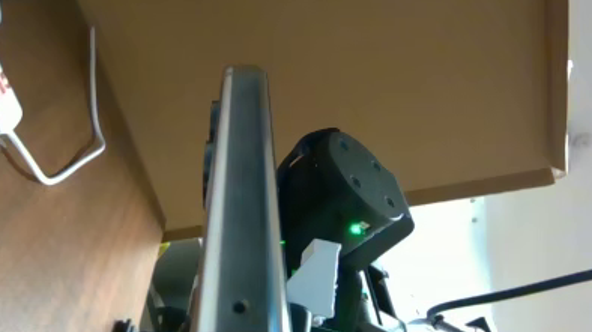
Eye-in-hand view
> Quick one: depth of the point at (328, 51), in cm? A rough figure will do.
87 centimeters.
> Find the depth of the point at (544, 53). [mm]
877 millimeters.
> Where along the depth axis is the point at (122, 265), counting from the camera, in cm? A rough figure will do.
78 centimeters.
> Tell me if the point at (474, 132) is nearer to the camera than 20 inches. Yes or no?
No.
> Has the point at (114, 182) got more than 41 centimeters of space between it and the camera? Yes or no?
Yes.
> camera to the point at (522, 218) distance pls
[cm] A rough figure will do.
325 centimeters.
